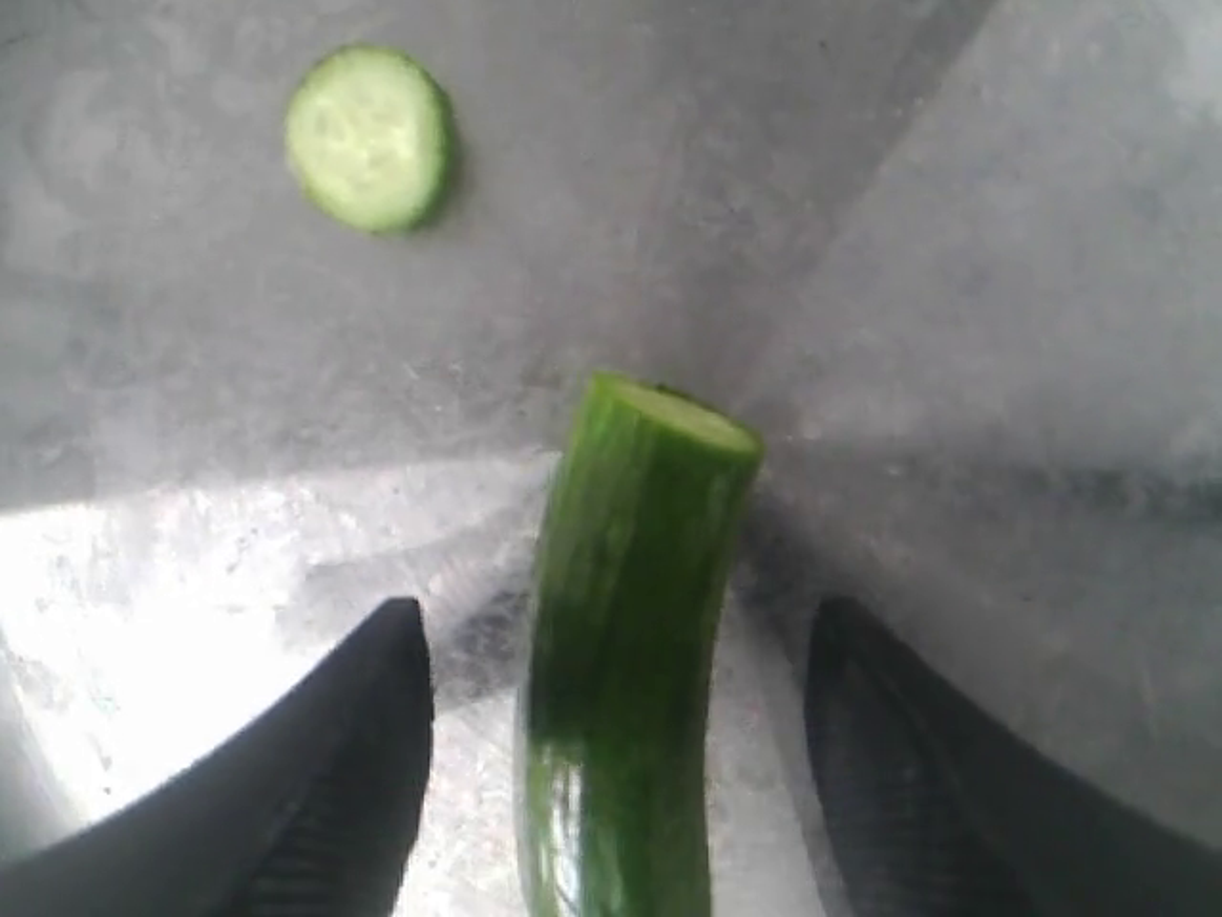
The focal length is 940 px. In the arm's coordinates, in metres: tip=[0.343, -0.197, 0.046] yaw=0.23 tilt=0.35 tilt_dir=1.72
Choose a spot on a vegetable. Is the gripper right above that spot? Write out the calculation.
Vegetable: pixel (638, 535)
Going straight down, the gripper lands at: (621, 667)
Error right in the picture ≈ 0.002 m
Error up in the picture ≈ 0.017 m
Picture right, in the arm's axes = (cos(yaw), sin(yaw)) = (cos(0.23), sin(0.23)) = (0.974, 0.228)
Picture up, in the arm's axes = (-sin(yaw), cos(yaw)) = (-0.228, 0.974)
Move = error right × picture right + error up × picture up = 0.002 × (0.974, 0.228) + 0.017 × (-0.228, 0.974) = (-0.002, 0.017) m
New position = tip + move = (0.343, -0.197) + (-0.002, 0.017) = (0.341, -0.180) m
Length of the move = √((-0.002)² + 0.017²) = 0.017 m
Lined up (within 0.02 m)? 0.017 < 0.02, so yes
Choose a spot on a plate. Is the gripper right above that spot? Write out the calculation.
Plate: pixel (993, 287)
Going straight down, the gripper lands at: (621, 667)
Error right in the picture ≈ 0.054 m
Error up in the picture ≈ 0.050 m
Picture right, in the arm's axes = (cos(yaw), sin(yaw)) = (cos(0.23), sin(0.23)) = (0.974, 0.228)
Picture up, in the arm's axes = (-sin(yaw), cos(yaw)) = (-0.228, 0.974)
Move = error right × picture right + error up × picture up = 0.054 × (0.974, 0.228) + 0.050 × (-0.228, 0.974) = (0.041, 0.061) m
New position = tip + move = (0.343, -0.197) + (0.041, 0.061) = (0.384, -0.136) m
Length of the move = √(0.041² + 0.061²) = 0.073 m
Lined up (within 0.02 m)? 0.073 ≥ 0.02, so no
